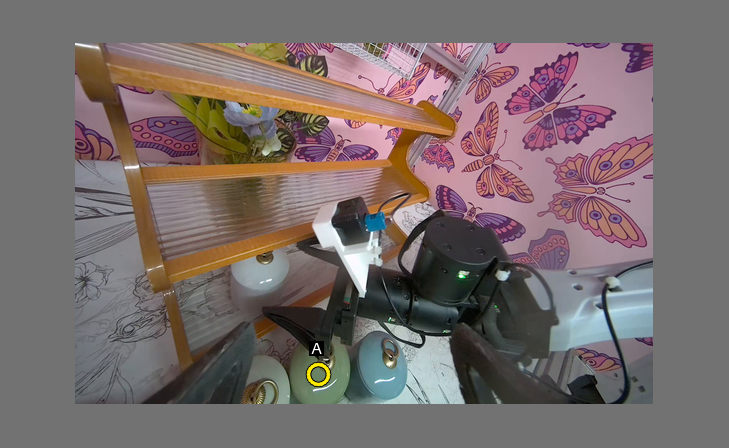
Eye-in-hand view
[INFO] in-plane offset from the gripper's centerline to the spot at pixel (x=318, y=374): left 4.0 cm, down 16.0 cm
